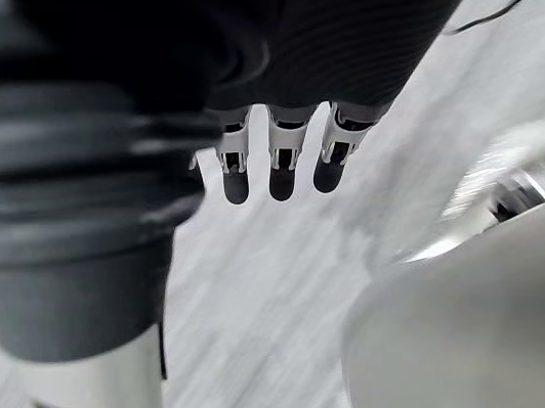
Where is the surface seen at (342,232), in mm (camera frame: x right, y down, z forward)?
(122, 50, 543)

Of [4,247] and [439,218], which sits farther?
[439,218]

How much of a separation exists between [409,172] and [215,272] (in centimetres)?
39.3

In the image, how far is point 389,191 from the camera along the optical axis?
1.762 feet

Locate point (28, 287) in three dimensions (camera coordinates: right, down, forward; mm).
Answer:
(-38, 13, 45)

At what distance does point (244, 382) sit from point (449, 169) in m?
0.510

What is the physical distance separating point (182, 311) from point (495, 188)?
584 mm

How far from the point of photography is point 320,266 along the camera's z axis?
542mm

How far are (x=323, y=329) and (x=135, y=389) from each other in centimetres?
51.0

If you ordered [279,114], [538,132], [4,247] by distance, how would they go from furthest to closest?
[538,132] > [279,114] > [4,247]

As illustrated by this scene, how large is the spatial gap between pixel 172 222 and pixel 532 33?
709 millimetres

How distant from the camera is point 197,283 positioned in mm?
599

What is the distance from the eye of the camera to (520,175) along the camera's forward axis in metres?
0.493

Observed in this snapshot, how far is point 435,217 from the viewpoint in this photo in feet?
1.680

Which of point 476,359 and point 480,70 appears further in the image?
point 480,70

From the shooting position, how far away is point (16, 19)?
34 millimetres

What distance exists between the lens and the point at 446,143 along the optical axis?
53.1cm

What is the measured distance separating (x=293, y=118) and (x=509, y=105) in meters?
0.536

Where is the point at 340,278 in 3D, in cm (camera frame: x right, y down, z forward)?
(11.6, 12.9, 53.0)

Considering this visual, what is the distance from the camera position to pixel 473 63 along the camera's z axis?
54.6 centimetres

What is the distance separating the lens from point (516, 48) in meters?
0.535

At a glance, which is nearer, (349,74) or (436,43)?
(349,74)

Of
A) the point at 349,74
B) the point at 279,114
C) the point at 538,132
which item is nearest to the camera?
the point at 349,74
